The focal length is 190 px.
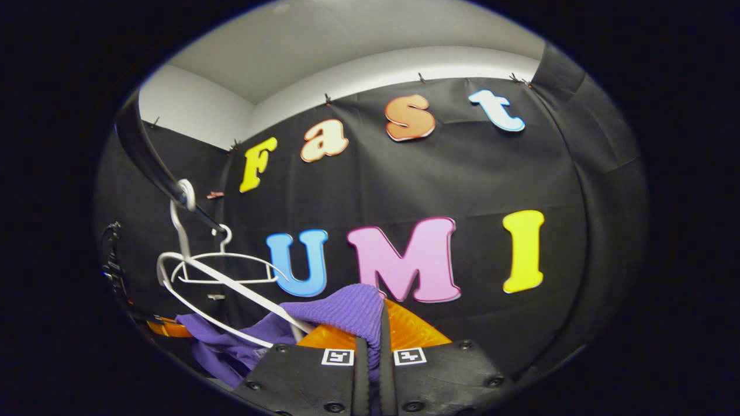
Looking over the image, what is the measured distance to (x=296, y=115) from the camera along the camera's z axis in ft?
2.77

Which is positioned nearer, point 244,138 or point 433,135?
point 433,135

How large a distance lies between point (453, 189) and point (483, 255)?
9.15 inches

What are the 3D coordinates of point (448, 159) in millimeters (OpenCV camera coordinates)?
(246, -175, 531)

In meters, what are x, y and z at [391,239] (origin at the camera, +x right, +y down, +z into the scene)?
(0.062, 0.103, 0.531)

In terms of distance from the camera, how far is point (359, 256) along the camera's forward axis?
1.810 feet

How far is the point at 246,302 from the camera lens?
70.5cm

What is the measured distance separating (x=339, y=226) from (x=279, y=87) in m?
2.15

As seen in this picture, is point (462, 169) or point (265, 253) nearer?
point (462, 169)

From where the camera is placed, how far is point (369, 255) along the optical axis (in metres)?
0.54

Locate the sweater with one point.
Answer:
(346, 307)

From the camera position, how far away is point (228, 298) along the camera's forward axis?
712 mm

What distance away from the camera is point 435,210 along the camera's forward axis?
509 millimetres

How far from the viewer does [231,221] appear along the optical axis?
0.82m

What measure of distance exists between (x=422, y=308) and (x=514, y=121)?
80.2 centimetres

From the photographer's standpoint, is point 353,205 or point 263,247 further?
point 263,247

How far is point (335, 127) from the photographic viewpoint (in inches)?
28.19

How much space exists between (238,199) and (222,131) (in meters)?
1.16
